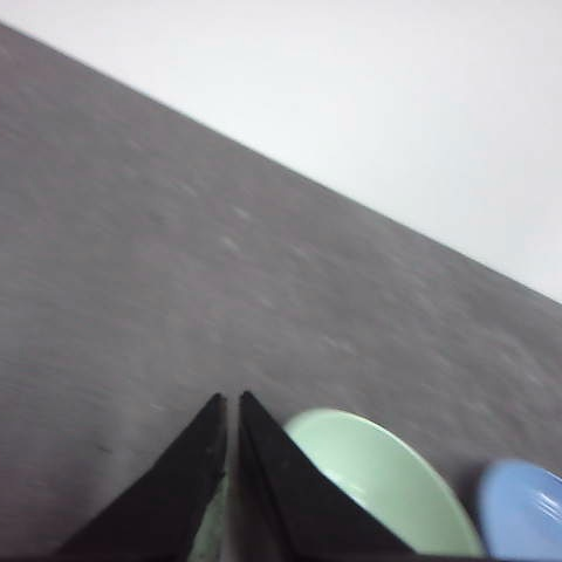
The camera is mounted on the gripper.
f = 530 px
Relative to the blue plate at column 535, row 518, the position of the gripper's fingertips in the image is higher.
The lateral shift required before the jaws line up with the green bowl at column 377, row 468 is 8.8 cm right.
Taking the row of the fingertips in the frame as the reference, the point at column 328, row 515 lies below it.
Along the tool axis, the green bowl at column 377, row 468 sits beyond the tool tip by 16.4 cm.
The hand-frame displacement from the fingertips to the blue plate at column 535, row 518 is 24.6 cm right, 26.3 cm down and 23.6 cm forward.
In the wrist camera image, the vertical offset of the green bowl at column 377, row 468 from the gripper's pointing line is 15.4 cm down.
